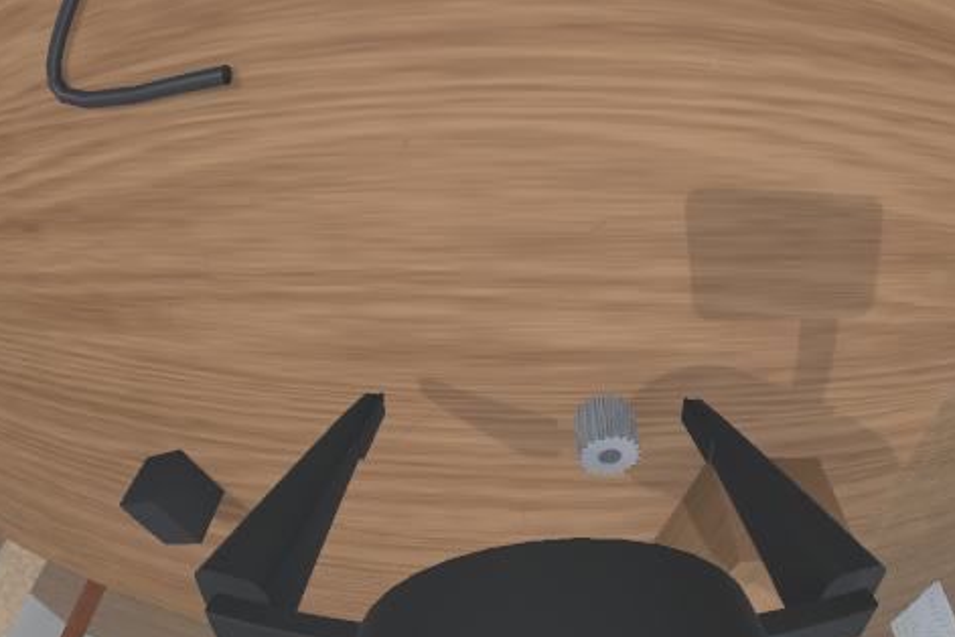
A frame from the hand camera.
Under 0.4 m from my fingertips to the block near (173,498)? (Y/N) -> Y
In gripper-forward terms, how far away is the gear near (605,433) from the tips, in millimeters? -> Approximately 9 mm.
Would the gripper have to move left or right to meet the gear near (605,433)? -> Right, no doubt.
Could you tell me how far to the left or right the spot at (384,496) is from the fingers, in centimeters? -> 6.8 cm to the left, more or less.
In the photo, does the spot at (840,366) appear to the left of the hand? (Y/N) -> N
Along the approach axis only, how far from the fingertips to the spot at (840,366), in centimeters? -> Close to 2.2 cm.
